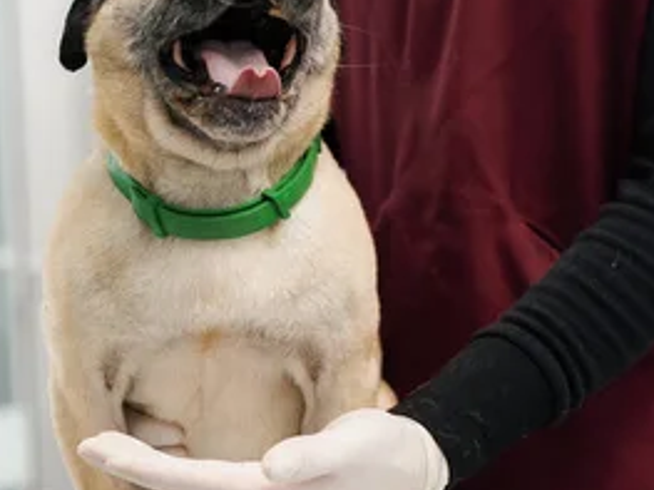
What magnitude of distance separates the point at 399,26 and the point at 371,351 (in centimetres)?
28

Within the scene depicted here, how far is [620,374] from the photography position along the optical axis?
111 cm

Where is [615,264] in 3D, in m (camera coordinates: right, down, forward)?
(0.18, 0.01, 1.06)

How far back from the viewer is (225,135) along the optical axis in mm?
1027

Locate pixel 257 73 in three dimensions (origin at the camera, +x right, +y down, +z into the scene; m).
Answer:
(-0.04, -0.10, 1.03)

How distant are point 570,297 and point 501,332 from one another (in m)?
0.05

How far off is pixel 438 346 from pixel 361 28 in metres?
0.25

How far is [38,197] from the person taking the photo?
3396mm

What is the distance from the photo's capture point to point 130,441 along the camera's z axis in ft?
2.99

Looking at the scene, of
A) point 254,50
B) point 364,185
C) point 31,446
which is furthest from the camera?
point 31,446

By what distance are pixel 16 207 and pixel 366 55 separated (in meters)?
2.22

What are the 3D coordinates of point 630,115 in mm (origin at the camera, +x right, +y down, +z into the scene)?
(215, -92, 1178)

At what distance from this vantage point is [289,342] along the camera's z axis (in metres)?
1.07

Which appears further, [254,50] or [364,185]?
[364,185]

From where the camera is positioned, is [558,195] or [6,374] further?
[6,374]

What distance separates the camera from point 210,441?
1.10 m

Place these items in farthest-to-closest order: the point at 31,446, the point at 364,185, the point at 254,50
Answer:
the point at 31,446, the point at 364,185, the point at 254,50

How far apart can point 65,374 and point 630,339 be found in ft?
1.18

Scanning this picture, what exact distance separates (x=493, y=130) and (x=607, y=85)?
87 millimetres

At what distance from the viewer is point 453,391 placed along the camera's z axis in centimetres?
102

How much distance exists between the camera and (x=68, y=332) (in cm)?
108

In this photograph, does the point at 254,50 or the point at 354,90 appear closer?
the point at 254,50

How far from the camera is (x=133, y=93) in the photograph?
3.51 ft
